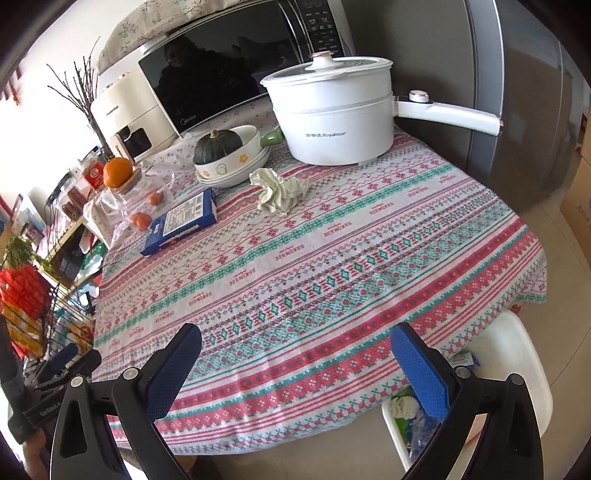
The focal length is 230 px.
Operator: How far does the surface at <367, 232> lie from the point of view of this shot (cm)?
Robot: Depth: 28.3 cm.
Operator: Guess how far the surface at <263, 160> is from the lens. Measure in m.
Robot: It's 0.419 m away.
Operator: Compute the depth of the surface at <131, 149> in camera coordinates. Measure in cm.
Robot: About 47.5 cm from the camera.
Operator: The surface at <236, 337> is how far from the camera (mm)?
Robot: About 250 mm from the camera.
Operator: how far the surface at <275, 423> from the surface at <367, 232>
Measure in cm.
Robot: Roughly 24.9 cm.
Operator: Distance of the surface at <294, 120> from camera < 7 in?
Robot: no
